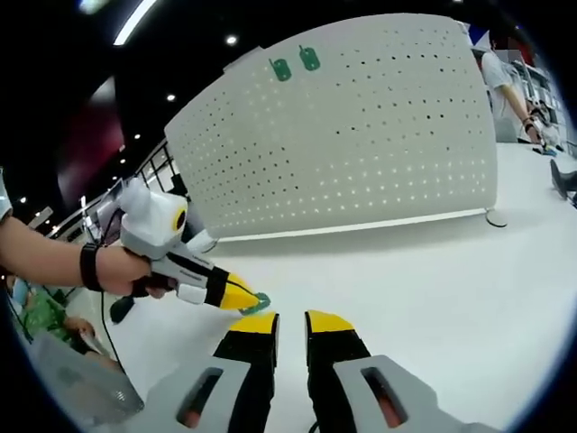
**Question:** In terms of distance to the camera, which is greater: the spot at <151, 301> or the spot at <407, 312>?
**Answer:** The spot at <151, 301>

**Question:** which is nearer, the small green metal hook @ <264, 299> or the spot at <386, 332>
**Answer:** The spot at <386, 332>

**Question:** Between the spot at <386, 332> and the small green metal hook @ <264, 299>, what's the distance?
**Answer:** Around 14.9 centimeters

